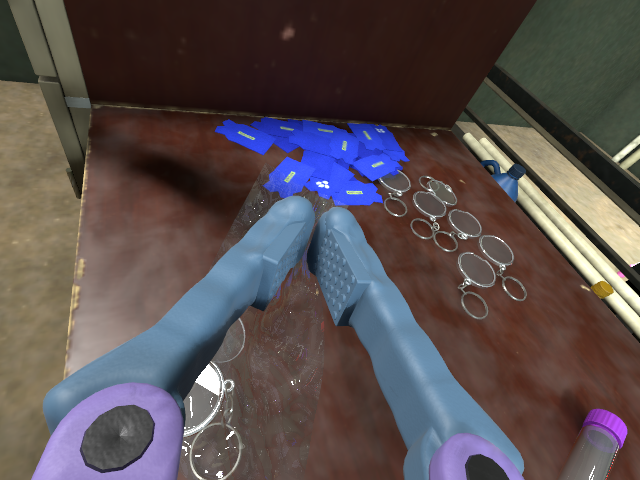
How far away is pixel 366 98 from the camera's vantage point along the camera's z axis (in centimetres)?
47.8

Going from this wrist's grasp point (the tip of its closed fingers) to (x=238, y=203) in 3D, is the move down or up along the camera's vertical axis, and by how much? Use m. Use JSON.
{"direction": "up", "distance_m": 0.033}

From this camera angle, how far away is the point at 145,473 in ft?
0.150

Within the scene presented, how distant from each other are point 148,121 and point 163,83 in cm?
4.7

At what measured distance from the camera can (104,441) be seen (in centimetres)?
4.7

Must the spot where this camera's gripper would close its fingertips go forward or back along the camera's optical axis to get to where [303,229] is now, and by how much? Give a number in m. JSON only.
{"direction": "back", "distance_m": 0.017}

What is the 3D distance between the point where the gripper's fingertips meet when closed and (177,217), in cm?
21.0

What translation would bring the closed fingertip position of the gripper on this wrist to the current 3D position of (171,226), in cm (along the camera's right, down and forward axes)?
(-13.1, -0.8, 15.7)

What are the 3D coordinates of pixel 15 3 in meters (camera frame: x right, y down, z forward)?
(-0.267, -0.207, 0.282)

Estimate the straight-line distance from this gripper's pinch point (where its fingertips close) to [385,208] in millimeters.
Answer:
274

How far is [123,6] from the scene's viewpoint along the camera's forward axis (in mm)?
306

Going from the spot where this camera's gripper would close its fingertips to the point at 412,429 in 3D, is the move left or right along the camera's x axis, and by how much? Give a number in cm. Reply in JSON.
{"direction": "right", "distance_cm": 2.6}

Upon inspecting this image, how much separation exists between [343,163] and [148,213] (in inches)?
9.46

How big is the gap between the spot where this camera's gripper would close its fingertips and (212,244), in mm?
183

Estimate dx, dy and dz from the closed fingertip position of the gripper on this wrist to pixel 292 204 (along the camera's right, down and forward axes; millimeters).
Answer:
(-6, -9, -18)

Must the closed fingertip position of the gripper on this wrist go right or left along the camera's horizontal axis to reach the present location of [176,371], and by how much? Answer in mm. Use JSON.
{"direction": "left", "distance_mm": 24}

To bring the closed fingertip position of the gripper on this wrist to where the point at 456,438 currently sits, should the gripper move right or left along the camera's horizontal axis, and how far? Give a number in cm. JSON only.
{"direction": "right", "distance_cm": 3.1}

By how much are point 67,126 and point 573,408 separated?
0.603 metres

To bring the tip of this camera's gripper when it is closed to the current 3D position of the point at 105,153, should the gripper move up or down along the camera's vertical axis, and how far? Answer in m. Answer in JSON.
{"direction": "up", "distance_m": 0.083}

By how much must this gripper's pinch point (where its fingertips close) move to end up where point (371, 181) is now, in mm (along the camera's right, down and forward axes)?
(71, -72, 286)
